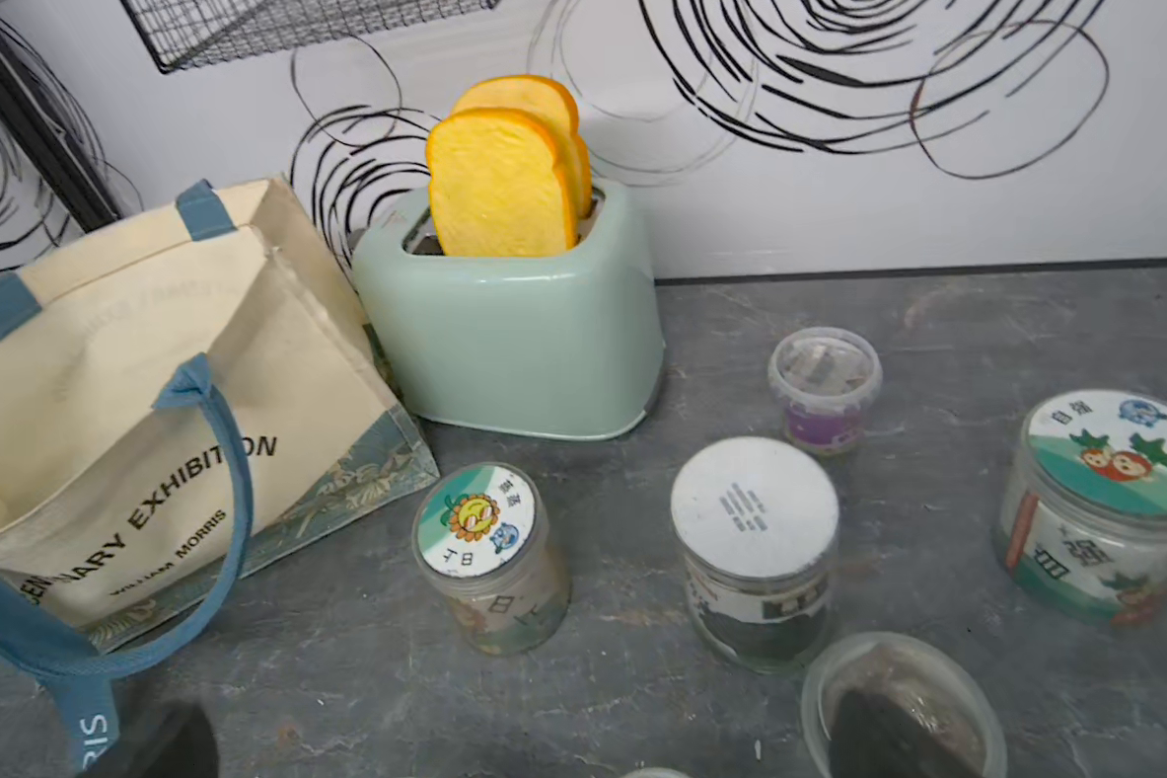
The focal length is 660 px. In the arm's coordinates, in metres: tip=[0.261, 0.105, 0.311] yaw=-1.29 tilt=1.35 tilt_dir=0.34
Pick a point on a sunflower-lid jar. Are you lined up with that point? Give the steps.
Sunflower-lid jar: pixel (481, 550)
Spot straight below the gripper: below the image
Offset right in the image ~ -0.086 m
Offset up in the image ~ 0.187 m
Image right, in the arm's axes = (cos(yaw), sin(yaw)) = (cos(-1.29), sin(-1.29)) = (0.277, -0.961)
Image up, in the arm's axes = (-sin(yaw), cos(yaw)) = (0.961, 0.277)
Move = offset right * image right + offset up * image up = -0.086 * (0.277, -0.961) + 0.187 * (0.961, 0.277) = (0.156, 0.134) m
New position = tip + move = (0.261, 0.105) + (0.156, 0.134) = (0.417, 0.239) m
Distance to move = sqrt(0.156**2 + 0.134**2) = 0.206 m
Lined up (within 0.02 m)? 0.206 >= 0.02, so no
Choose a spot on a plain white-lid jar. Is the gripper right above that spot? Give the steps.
Plain white-lid jar: pixel (754, 550)
Spot straight below the gripper: below the image
Offset right in the image ~ 0.061 m
Offset up in the image ~ 0.154 m
Image right, in the arm's axes = (cos(yaw), sin(yaw)) = (cos(-1.29), sin(-1.29)) = (0.277, -0.961)
Image up, in the arm's axes = (-sin(yaw), cos(yaw)) = (0.961, 0.277)
Move = offset right * image right + offset up * image up = 0.061 * (0.277, -0.961) + 0.154 * (0.961, 0.277) = (0.165, -0.016) m
New position = tip + move = (0.261, 0.105) + (0.165, -0.016) = (0.426, 0.089) m
Distance to move = sqrt(0.165**2 + (-0.016)**2) = 0.166 m
Lined up (within 0.02 m)? 0.166 >= 0.02, so no
